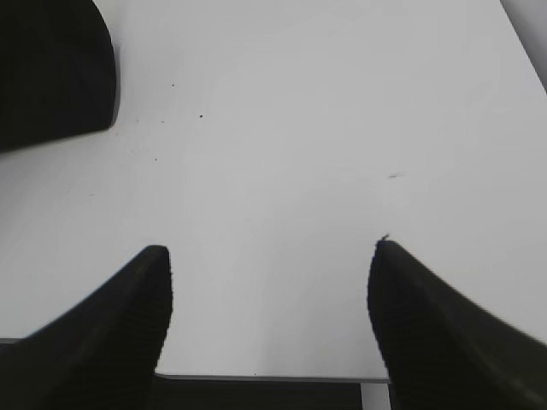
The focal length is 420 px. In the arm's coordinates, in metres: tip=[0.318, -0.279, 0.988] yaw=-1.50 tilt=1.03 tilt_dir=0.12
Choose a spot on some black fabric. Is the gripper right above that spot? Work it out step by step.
Black fabric: pixel (57, 66)
Going straight down, the gripper lands at: (289, 396)
Offset right in the picture ≈ -0.208 m
Offset up in the picture ≈ 0.279 m
Picture right, in the arm's axes = (cos(yaw), sin(yaw)) = (cos(-1.50), sin(-1.50)) = (0.071, -0.997)
Picture up, in the arm's axes = (-sin(yaw), cos(yaw)) = (0.997, 0.071)
Move = offset right × picture right + offset up × picture up = -0.208 × (0.071, -0.997) + 0.279 × (0.997, 0.071) = (0.263, 0.227) m
Goal = tip + move = (0.318, -0.279) + (0.263, 0.227) = (0.581, -0.052) m
Distance to move = √(0.263² + 0.227²) = 0.347 m
Lined up (within 0.02 m)? 0.347 ≥ 0.02, so no
